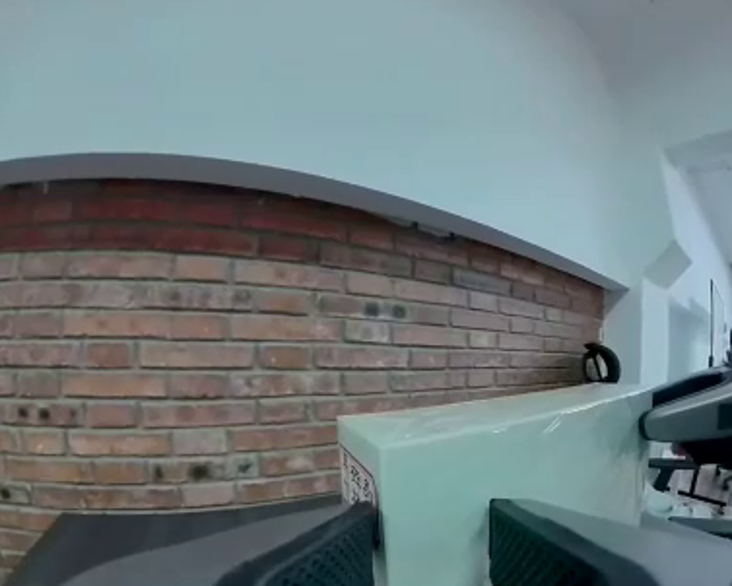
The point at <259, 458> has a depth from the camera of 57.2cm.
Measured from the camera, the point at <399, 392> is 70.7cm away.
The point at <404, 99> and the point at <259, 458> are 88.8cm apart.
The 3D distance between the point at <270, 268> and the point at <313, 402> comes to 30.9cm.
The Euclidean distance from the point at <676, 239> to the point at <233, 433> measures 170.1cm.
